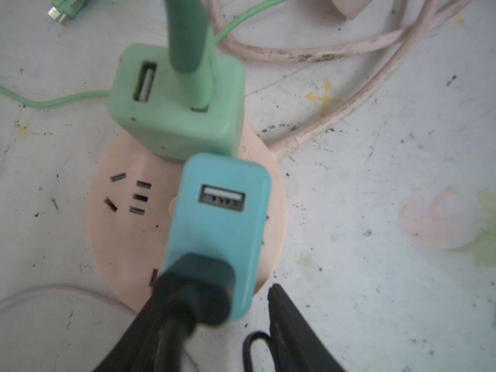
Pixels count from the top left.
(1) Suppose the picture is drawn on a screen starting at its top row. Which shows up first, the light-blue USB charger block seen at (219, 225) or the mint-green charger block seen at (174, 106)?
Solution: the mint-green charger block
(2) To bring the round pink socket hub seen at (129, 231) horizontally closer to the light-blue USB charger block seen at (219, 225), is moving it leftward in the image the wrong way?
Solution: yes
(3) If an object at the centre and the round pink socket hub seen at (129, 231) were listed from left to right, would the round pink socket hub seen at (129, 231) be listed after or before the centre object?
Solution: before
(4) If a function returns true when its first argument is nearer the camera, does `check(the light-blue USB charger block seen at (219, 225), the round pink socket hub seen at (129, 231))` return true?
Solution: yes
(5) Which of the mint-green charger block seen at (174, 106) or the round pink socket hub seen at (129, 231) survives longer if the picture is cropped downward from its top?
Solution: the round pink socket hub
(6) Making a collage where they overlap and the real depth order is kept, which of the round pink socket hub seen at (129, 231) or the mint-green charger block seen at (174, 106) goes behind?
Solution: the round pink socket hub
